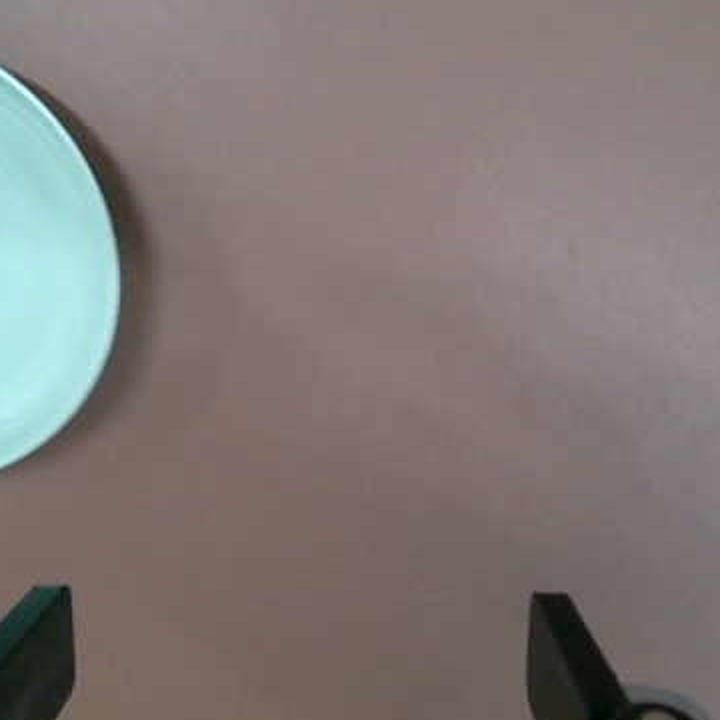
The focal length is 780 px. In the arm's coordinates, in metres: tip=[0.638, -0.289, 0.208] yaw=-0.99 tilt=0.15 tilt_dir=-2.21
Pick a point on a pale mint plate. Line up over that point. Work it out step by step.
Pale mint plate: pixel (5, 153)
Going straight down, the gripper lands at: (305, 373)
Gap right in the picture ~ -0.127 m
Gap up in the picture ~ 0.106 m
Picture right, in the arm's axes = (cos(yaw), sin(yaw)) = (cos(-0.99), sin(-0.99)) = (0.549, -0.836)
Picture up, in the arm's axes = (-sin(yaw), cos(yaw)) = (0.836, 0.549)
Move = gap right * picture right + gap up * picture up = -0.127 * (0.549, -0.836) + 0.106 * (0.836, 0.549) = (0.019, 0.164) m
Goal = tip + move = (0.638, -0.289) + (0.019, 0.164) = (0.657, -0.125) m
Distance to move = sqrt(0.019**2 + 0.164**2) = 0.165 m
Lined up before the move (within 0.02 m)? 0.165 >= 0.02, so no
